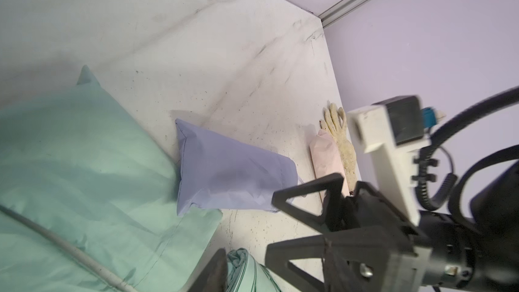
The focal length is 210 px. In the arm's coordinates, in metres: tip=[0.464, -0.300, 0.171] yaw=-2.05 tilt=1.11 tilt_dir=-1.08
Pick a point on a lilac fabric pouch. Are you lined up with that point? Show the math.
Lilac fabric pouch: pixel (233, 174)
Spot straight below the gripper: (158, 244)
Error right in the picture ~ 0.057 m
Error up in the picture ~ 0.067 m
Picture right, in the arm's axes = (cos(yaw), sin(yaw)) = (cos(-2.05), sin(-2.05)) = (-0.461, -0.887)
Picture up, in the arm's axes = (-sin(yaw), cos(yaw)) = (0.887, -0.461)
Move = error right * picture right + error up * picture up = 0.057 * (-0.461, -0.887) + 0.067 * (0.887, -0.461) = (0.033, -0.081) m
Target = tip + move = (0.464, -0.300) + (0.033, -0.081) = (0.497, -0.381) m
Length of the move = sqrt(0.033**2 + (-0.081)**2) = 0.087 m
Lined up (within 0.02 m)? 0.087 >= 0.02, so no
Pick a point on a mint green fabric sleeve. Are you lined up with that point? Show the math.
Mint green fabric sleeve: pixel (85, 175)
Spot straight below the gripper: (158, 244)
Error right in the picture ~ -0.063 m
Error up in the picture ~ 0.048 m
Picture right, in the arm's axes = (cos(yaw), sin(yaw)) = (cos(-2.05), sin(-2.05)) = (-0.461, -0.887)
Picture up, in the arm's axes = (-sin(yaw), cos(yaw)) = (0.887, -0.461)
Move = error right * picture right + error up * picture up = -0.063 * (-0.461, -0.887) + 0.048 * (0.887, -0.461) = (0.072, 0.034) m
Target = tip + move = (0.464, -0.300) + (0.072, 0.034) = (0.536, -0.266) m
Length of the move = sqrt(0.072**2 + 0.034**2) = 0.080 m
Lined up (within 0.02 m)? 0.080 >= 0.02, so no
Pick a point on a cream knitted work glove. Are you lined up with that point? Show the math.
Cream knitted work glove: pixel (330, 124)
Spot straight below the gripper: (158, 244)
Error right in the picture ~ 0.338 m
Error up in the picture ~ 0.233 m
Picture right, in the arm's axes = (cos(yaw), sin(yaw)) = (cos(-2.05), sin(-2.05)) = (-0.461, -0.887)
Picture up, in the arm's axes = (-sin(yaw), cos(yaw)) = (0.887, -0.461)
Move = error right * picture right + error up * picture up = 0.338 * (-0.461, -0.887) + 0.233 * (0.887, -0.461) = (0.051, -0.407) m
Target = tip + move = (0.464, -0.300) + (0.051, -0.407) = (0.515, -0.707) m
Length of the move = sqrt(0.051**2 + (-0.407)**2) = 0.410 m
Lined up (within 0.02 m)? 0.410 >= 0.02, so no
